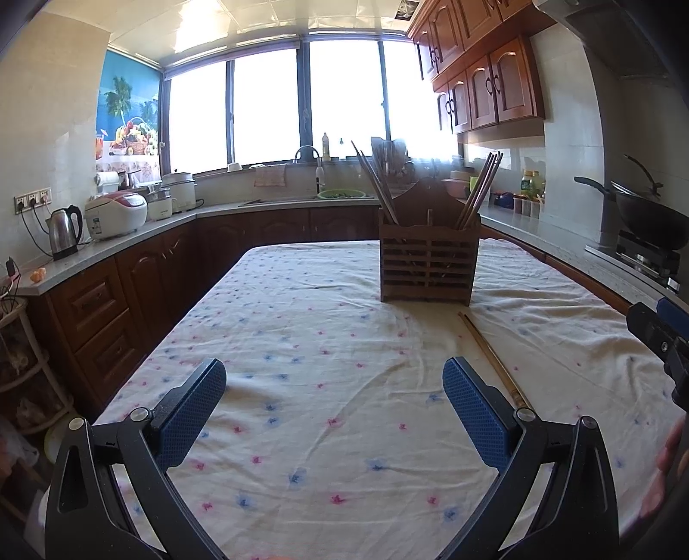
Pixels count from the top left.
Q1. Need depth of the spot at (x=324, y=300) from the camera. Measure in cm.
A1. 40.3

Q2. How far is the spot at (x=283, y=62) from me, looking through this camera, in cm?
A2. 166.5

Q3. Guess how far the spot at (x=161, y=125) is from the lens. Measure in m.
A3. 1.749

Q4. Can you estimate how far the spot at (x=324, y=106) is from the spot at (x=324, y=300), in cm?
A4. 204.3

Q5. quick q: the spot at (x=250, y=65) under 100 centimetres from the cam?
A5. no

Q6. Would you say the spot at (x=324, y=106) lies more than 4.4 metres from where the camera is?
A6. no

